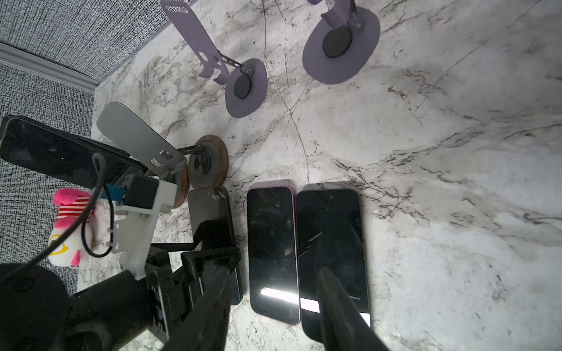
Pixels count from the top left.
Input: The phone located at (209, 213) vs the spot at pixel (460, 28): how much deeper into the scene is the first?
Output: around 127 millimeters
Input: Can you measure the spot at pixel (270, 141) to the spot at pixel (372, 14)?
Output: around 172 millimeters
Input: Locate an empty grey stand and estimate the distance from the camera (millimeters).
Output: (140, 139), 247 millimeters
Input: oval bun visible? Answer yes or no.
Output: no
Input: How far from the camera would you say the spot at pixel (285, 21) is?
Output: around 271 millimeters
